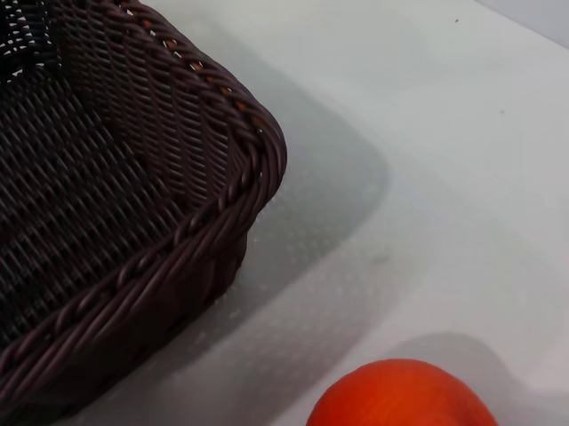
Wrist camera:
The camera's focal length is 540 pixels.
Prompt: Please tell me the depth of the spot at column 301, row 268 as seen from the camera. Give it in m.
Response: The spot at column 301, row 268 sits about 0.366m away.

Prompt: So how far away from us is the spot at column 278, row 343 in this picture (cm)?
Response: The spot at column 278, row 343 sits about 33.8cm away.

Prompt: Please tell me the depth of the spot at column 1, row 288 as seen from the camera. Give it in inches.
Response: It's roughly 14.0in from the lens.

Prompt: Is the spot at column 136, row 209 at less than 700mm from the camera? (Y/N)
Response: Y.

